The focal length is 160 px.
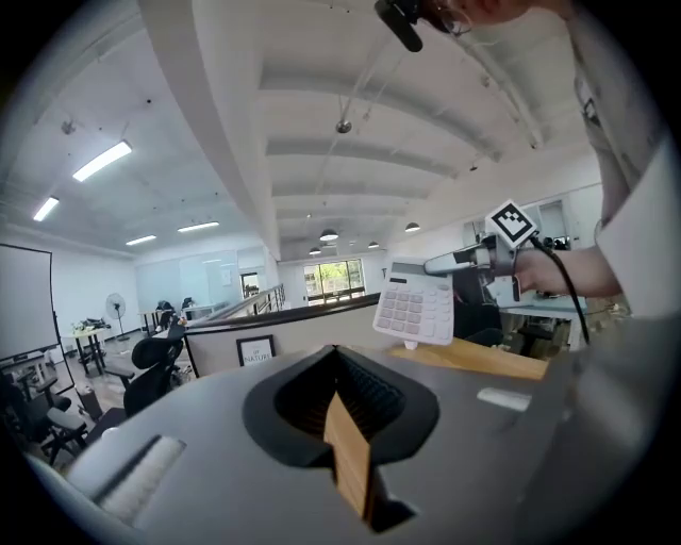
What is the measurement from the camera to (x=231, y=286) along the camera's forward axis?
182.76 inches

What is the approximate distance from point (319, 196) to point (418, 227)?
3697 mm

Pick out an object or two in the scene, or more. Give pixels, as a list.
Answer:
- calculator (415,311)

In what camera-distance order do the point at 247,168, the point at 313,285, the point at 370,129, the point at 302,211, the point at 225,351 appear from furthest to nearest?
the point at 313,285, the point at 302,211, the point at 370,129, the point at 247,168, the point at 225,351

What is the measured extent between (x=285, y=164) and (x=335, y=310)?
156.73 inches

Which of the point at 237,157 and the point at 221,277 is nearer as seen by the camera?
the point at 237,157

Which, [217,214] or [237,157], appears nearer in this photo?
[237,157]

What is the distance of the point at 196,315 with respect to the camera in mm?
3797

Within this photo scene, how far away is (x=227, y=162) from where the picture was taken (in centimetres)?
99.8

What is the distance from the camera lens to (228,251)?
15.306ft

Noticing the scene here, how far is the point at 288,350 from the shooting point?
644mm

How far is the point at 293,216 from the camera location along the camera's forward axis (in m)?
5.593

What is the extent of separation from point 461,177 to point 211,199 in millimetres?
8077

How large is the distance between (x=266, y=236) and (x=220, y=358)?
3.399 meters

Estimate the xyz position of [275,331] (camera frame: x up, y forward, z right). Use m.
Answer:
(-0.252, 0.635, -0.271)

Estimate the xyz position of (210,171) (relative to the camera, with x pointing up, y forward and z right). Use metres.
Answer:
(2.156, 2.546, -2.747)

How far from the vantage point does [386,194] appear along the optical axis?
5198mm

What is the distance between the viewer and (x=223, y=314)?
0.978m
